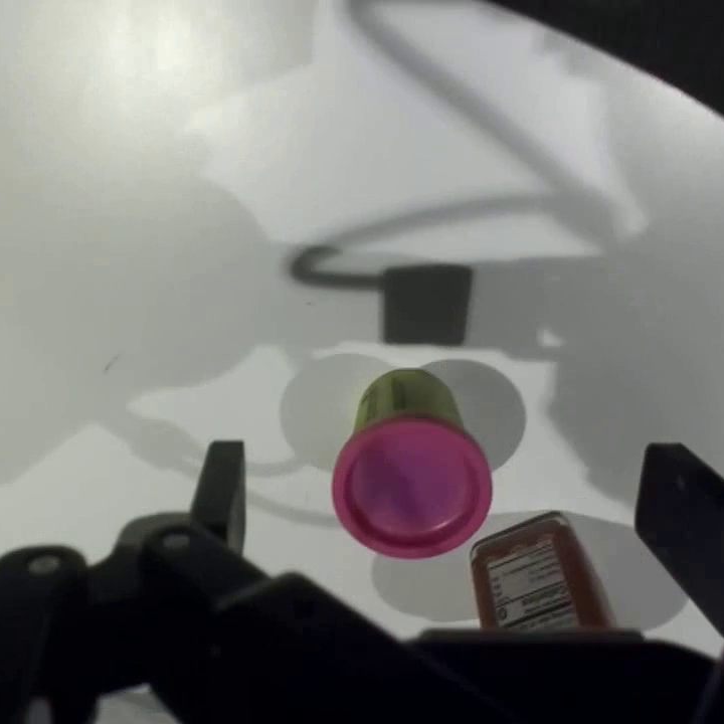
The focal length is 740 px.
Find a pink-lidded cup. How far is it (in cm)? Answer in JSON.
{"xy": [412, 487], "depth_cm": 23.9}
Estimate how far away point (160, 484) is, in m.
0.307
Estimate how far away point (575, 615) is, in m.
0.243
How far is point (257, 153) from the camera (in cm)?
24.9
